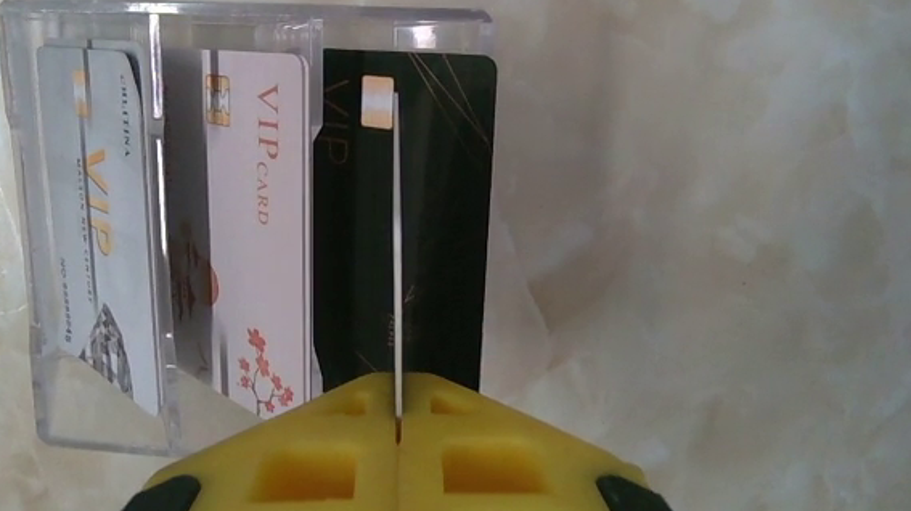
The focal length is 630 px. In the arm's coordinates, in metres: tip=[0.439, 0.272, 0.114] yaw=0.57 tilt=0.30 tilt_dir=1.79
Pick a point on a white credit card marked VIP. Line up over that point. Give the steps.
White credit card marked VIP: pixel (102, 249)
Going straight down, the gripper lands at: (375, 290)
Error right in the picture ≈ -0.066 m
Error up in the picture ≈ 0.005 m
Picture right, in the arm's axes = (cos(yaw), sin(yaw)) = (cos(0.57), sin(0.57)) = (0.842, 0.540)
Picture up, in the arm's axes = (-sin(yaw), cos(yaw)) = (-0.540, 0.842)
Move = error right * picture right + error up * picture up = -0.066 * (0.842, 0.540) + 0.005 * (-0.540, 0.842) = (-0.058, -0.031) m
Goal = tip + move = (0.439, 0.272) + (-0.058, -0.031) = (0.381, 0.241) m
Distance to move = sqrt((-0.058)^2 + (-0.031)^2) = 0.066 m
Already lined up (within 0.02 m)? 0.066 >= 0.02, so no
